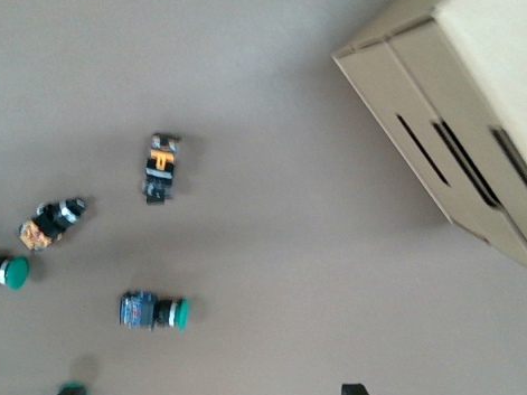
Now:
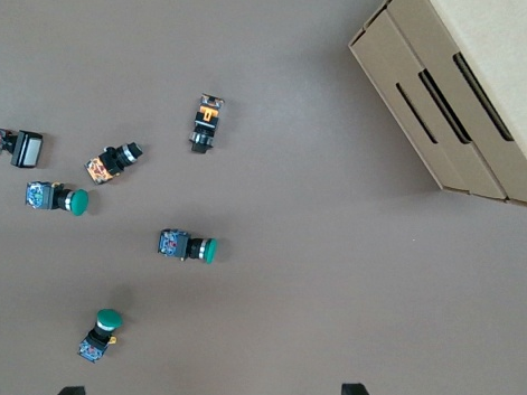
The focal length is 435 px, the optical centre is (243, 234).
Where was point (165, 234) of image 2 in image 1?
[125, 301]
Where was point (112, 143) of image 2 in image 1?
[47, 199]
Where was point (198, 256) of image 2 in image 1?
[168, 324]
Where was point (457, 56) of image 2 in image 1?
[499, 132]
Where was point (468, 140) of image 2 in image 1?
[499, 206]
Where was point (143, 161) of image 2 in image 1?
[89, 217]
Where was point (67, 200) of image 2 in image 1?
[1, 273]
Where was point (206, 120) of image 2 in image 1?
[160, 168]
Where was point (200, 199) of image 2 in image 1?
[164, 255]
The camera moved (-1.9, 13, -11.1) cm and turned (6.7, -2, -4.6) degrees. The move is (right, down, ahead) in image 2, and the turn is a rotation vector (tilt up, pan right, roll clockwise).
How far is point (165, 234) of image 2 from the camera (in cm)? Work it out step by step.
In image 1: (125, 301)
Lens distortion: small
Corrected for the turn = (125, 301) rotated by (-6.7, 2, 4.6) degrees = (131, 344)
Shift in y = 344 − 234 = 110 px
Pixels from centre = 344 − 234 = 110 px
Depth = (focal length × move down − pixels from centre × move ahead) ÷ shift = (435 × 13 − 110 × (-11.1)) ÷ 110 = (5655 − (-1221)) ÷ 110 = 6876 ÷ 110 = 62.5 cm
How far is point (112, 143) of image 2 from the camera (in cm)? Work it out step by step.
In image 1: (47, 199)
Lens distortion: small
Corrected for the turn = (47, 199) rotated by (-6.7, 2, 4.6) degrees = (67, 235)
Shift in y = 235 − 143 = 92 px
Pixels from centre = 235 − 234 = 1 px
Depth = (focal length × move down − pixels from centre × move ahead) ÷ shift = (435 × 13 − 1 × (-11.1)) ÷ 92 = (5655 − (-11.1)) ÷ 92 = 5666.1 ÷ 92 = 61.6 cm
